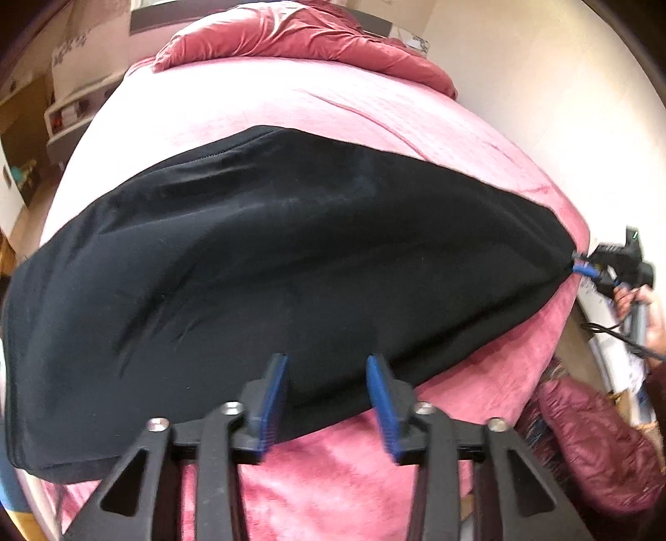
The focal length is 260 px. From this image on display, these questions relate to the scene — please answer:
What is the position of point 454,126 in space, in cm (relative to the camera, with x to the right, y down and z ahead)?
(36.7, -47.0, 56.1)

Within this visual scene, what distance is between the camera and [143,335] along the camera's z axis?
0.128 m

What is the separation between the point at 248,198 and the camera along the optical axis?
17.6cm

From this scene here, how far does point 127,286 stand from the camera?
0.129 m

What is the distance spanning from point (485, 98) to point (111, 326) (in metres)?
2.354

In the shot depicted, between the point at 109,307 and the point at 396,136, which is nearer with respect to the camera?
the point at 109,307

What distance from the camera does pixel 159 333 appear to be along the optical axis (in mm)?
132

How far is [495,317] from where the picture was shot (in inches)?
8.17

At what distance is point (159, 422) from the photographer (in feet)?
0.207

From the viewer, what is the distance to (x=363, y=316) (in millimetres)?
167

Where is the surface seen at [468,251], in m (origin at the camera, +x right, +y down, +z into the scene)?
(0.139, -0.038, 0.224)

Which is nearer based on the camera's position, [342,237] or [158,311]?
[158,311]

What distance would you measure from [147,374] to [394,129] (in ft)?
1.596

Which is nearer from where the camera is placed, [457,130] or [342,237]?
[342,237]

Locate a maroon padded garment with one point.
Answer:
(595, 449)

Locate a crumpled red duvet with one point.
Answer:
(291,37)

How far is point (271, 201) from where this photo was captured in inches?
6.94

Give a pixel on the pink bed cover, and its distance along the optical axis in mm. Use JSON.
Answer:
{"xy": [249, 99], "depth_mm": 345}

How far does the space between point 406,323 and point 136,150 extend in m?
0.373

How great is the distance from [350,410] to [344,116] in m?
0.430
